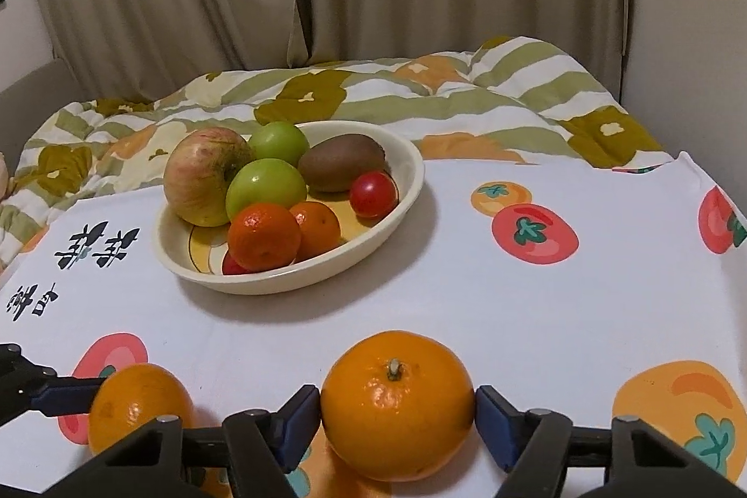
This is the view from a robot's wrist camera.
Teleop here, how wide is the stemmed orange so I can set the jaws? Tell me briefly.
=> Approximately 2.0 inches.
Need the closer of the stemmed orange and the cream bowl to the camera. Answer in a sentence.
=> It's the stemmed orange.
